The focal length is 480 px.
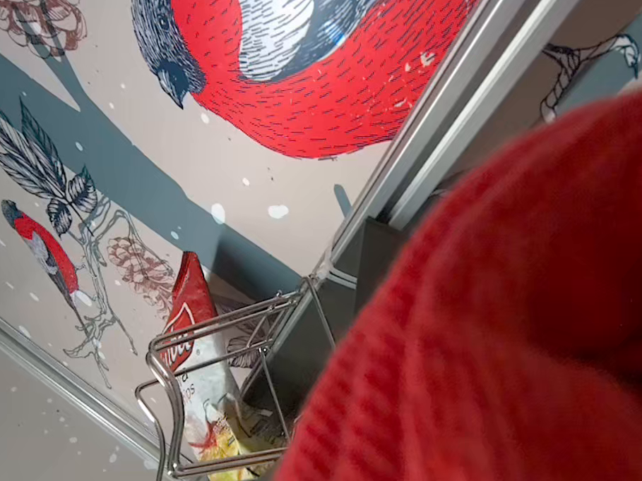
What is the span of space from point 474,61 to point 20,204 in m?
0.65

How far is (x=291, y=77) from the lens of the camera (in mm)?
368

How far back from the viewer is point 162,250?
579mm

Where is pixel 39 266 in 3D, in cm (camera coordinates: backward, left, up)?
(-74.5, 43.9, -4.1)

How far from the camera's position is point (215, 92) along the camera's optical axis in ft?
1.34

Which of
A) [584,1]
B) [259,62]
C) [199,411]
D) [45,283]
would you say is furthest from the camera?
[45,283]

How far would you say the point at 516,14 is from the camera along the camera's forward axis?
0.726 ft

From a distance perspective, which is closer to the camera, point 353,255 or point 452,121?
point 452,121

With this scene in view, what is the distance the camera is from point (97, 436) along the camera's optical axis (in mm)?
908

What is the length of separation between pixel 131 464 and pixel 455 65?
0.93 metres

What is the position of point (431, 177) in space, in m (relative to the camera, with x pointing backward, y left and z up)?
(-0.282, -0.065, 0.033)

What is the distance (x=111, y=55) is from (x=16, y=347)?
734mm

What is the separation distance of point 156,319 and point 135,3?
40.7 cm

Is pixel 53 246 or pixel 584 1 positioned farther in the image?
pixel 53 246

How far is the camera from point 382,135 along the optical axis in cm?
36.0

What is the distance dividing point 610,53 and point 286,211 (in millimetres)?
271

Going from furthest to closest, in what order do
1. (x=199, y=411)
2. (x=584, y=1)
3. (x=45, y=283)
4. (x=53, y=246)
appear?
1. (x=45, y=283)
2. (x=53, y=246)
3. (x=199, y=411)
4. (x=584, y=1)

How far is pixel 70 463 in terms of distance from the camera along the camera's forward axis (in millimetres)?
867

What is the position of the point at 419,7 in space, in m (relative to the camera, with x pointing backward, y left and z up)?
(-0.300, -0.059, 0.129)

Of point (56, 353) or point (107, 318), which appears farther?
point (56, 353)

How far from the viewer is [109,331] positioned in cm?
76.9

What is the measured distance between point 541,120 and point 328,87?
0.15 metres

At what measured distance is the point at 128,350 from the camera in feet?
2.55
